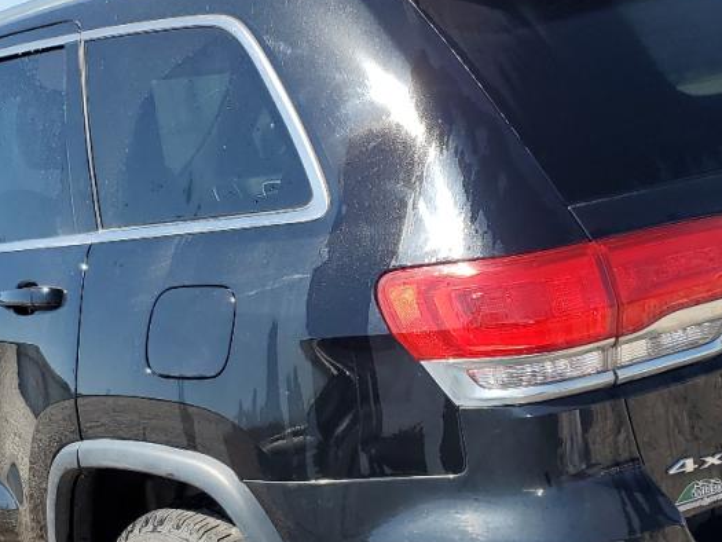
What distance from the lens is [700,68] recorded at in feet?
7.10

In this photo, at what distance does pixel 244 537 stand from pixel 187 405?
25 centimetres

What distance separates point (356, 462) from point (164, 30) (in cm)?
105

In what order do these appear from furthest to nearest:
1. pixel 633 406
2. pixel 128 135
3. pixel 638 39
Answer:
pixel 128 135, pixel 638 39, pixel 633 406

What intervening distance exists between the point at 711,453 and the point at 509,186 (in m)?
0.50

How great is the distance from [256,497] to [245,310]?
0.31 meters

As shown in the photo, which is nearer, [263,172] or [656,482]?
[656,482]

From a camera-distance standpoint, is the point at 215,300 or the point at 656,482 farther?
the point at 215,300

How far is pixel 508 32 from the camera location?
2.10m

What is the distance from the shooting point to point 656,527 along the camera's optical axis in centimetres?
181

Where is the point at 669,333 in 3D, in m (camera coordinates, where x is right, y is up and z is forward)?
(0.45, -0.09, 1.84)

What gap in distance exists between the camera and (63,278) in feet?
8.58

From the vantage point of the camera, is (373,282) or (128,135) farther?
(128,135)

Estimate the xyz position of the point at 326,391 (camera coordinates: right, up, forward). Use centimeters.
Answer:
(-5, -19, 199)

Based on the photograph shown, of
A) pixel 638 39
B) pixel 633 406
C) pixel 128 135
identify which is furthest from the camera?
pixel 128 135

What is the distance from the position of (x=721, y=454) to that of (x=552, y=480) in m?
0.28

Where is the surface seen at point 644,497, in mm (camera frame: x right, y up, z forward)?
(413, -329, 1811)

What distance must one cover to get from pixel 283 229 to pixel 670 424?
2.37 feet

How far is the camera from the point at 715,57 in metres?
2.20

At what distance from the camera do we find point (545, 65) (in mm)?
2063

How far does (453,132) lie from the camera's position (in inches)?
77.2

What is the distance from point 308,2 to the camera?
224 centimetres

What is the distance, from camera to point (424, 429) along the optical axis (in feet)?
6.20
